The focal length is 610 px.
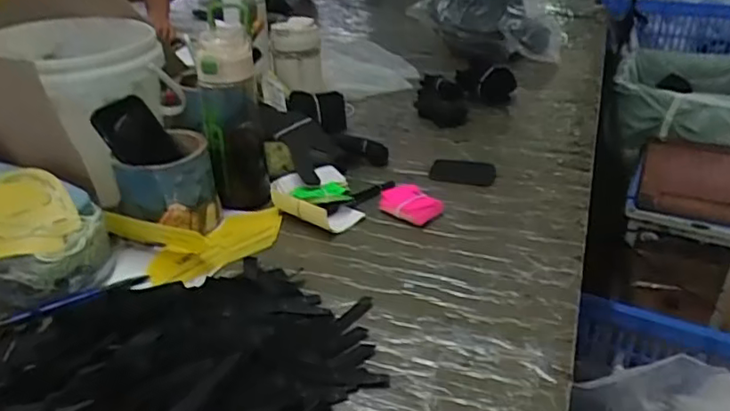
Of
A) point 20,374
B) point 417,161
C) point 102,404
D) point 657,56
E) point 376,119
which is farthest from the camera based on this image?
point 657,56

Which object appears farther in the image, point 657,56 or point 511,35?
point 657,56

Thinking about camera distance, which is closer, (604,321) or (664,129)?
(604,321)

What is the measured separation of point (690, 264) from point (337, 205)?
2.748 ft

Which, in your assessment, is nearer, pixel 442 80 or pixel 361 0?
pixel 442 80

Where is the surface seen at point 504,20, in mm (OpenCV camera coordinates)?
(286, -381, 1245)

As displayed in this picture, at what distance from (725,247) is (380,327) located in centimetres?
91.4

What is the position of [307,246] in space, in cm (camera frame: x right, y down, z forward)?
(-6.5, 4.7, 68.9)

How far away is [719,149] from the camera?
1.378m

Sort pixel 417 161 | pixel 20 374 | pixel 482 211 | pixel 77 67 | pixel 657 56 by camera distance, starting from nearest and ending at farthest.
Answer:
pixel 20 374
pixel 77 67
pixel 482 211
pixel 417 161
pixel 657 56

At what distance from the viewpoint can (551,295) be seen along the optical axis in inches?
23.73

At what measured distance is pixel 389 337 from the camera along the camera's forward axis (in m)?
0.557

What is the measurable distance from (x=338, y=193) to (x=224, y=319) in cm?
25.7

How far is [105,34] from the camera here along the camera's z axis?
79.1 cm

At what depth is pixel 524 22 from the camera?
49.68 inches

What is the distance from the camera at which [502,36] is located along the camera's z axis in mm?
1250

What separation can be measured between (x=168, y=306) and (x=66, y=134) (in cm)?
24.6

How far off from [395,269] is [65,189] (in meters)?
0.360

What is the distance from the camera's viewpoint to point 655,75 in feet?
5.298

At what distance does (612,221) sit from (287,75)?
33.56 inches

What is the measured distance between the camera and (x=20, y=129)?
0.670 meters

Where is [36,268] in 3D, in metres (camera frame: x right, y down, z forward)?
(-0.314, 0.060, 0.580)

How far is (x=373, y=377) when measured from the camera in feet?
1.686
